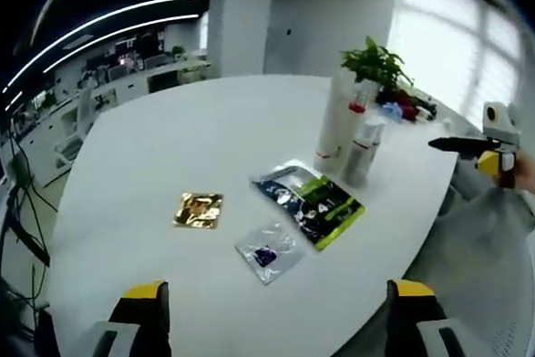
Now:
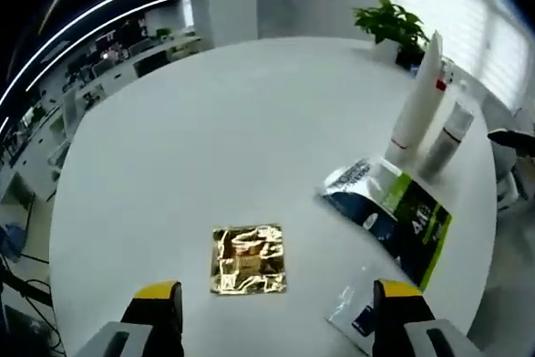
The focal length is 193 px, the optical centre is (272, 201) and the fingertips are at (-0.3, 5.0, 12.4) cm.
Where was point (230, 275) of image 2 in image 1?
[186, 216]
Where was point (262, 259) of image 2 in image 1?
[206, 210]
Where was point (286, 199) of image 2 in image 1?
[232, 182]
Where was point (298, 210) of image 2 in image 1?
[237, 189]
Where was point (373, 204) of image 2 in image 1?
[288, 190]
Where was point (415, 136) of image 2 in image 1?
[331, 147]
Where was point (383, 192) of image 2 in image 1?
[299, 184]
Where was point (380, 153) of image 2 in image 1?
[309, 162]
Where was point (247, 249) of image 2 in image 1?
[199, 204]
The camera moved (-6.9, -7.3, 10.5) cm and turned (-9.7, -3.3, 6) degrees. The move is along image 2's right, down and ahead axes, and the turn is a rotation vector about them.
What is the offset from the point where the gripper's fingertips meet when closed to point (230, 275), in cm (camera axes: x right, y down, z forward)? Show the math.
Same point in image 1: (186, 216)
Lens distortion: small
Without the rotation = (186, 216) rotated by (9.7, 3.3, -6) degrees = (199, 191)
Shift in y = 191 - 275 = -84 px
Pixels from centre = 191 - 201 = -10 px
Depth = (focal length * move down - pixels from centre * move ahead) / shift = (193 * (-7.3) - (-10) * 10.5) / (-84) = (-1408.9 - (-105)) / (-84) = -1303.9 / (-84) = 15.5 cm
Right of the camera: about -3.6 cm
Down from the camera: about 6.3 cm
Offset = (right, down, depth) - fingertips = (-3.6, 6.3, 15.5) - (-0.3, 5.0, 12.4) = (-3.3, 1.3, 3.1) cm
Between the fingers? no
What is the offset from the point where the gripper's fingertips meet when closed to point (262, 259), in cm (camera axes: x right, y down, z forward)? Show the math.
Same point in image 1: (206, 210)
Lens distortion: small
Without the rotation = (206, 210) rotated by (9.7, 3.3, -6) degrees = (218, 184)
Shift in y = 184 - 259 = -75 px
Pixels from centre = 184 - 201 = -17 px
Depth = (focal length * move down - pixels from centre * move ahead) / shift = (193 * (-7.3) - (-17) * 10.5) / (-75) = (-1408.9 - (-178.5)) / (-75) = -1230.4 / (-75) = 16.4 cm
Right of the camera: about -0.9 cm
Down from the camera: about 5.1 cm
Offset = (right, down, depth) - fingertips = (-0.9, 5.1, 16.4) - (-0.3, 5.0, 12.4) = (-0.6, 0.1, 4.0) cm
Between the fingers? no
